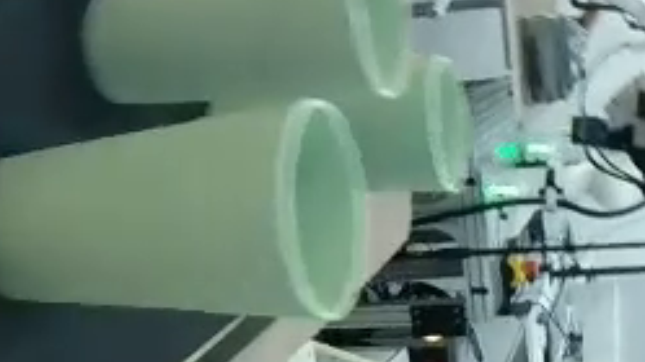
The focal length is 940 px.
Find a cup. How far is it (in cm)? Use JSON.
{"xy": [231, 213], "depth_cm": 32.0}
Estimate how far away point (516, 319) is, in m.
2.354
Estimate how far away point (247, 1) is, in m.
0.412
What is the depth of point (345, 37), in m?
0.406
